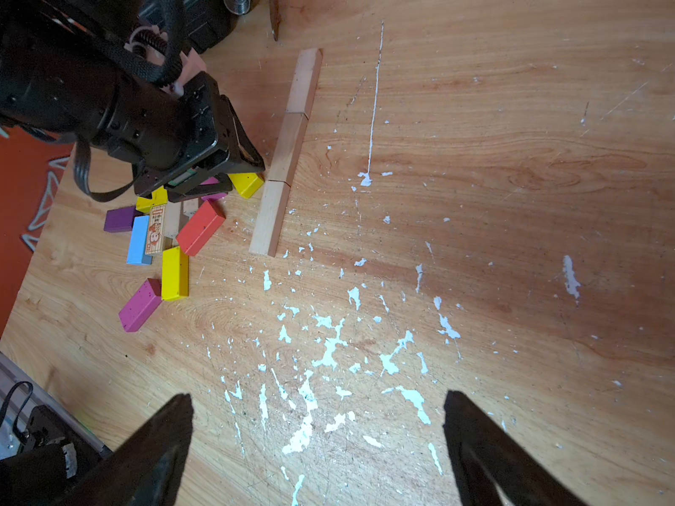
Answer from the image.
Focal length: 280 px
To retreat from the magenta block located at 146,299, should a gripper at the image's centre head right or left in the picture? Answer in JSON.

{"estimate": "right"}

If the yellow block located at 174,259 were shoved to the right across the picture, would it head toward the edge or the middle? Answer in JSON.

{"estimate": "the middle"}

